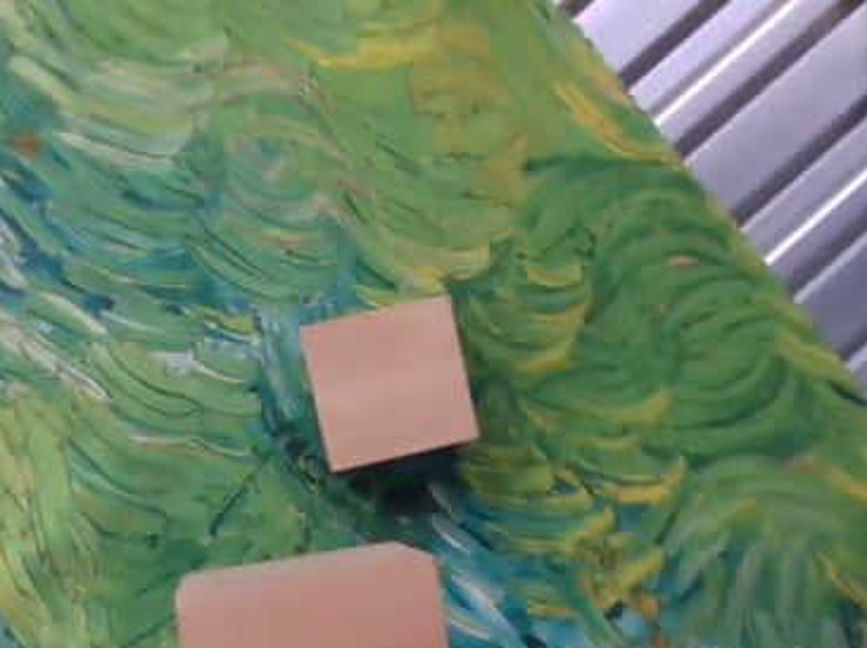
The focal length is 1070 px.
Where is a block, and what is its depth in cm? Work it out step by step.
Location: (381, 354)
Edge pixels: (314, 401), (464, 367)
Apparent size = √((464 − 314)² + (401 − 367)²) = 154 px
True size ≈ 6.0 cm
Distance from the camera = focal length × true size ÷ apparent size = 1070 × 6.0 ÷ 154 = 41.7 cm
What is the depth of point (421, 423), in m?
0.420
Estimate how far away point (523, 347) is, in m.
0.477
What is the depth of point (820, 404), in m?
0.484
